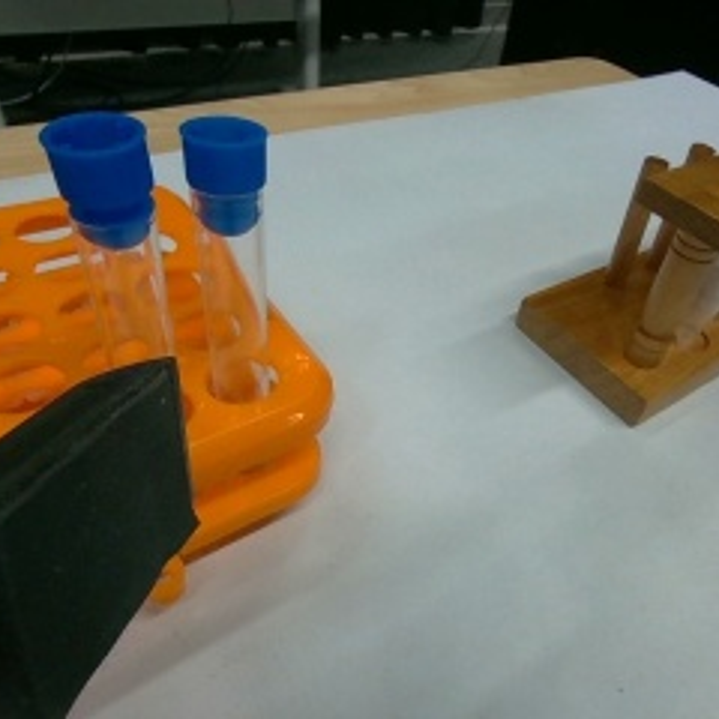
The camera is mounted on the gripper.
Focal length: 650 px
Quick question, how long is the blue cap seen at (91, 142), in cm? -> 2.3 centimetres
What's the actual width across the blue cap seen at (91, 142), in cm? -> 1.5 centimetres
As seen in the photo, which lies farther from the camera: the blue-capped test tube seen at (226, 142) or the wooden stand? -> The wooden stand
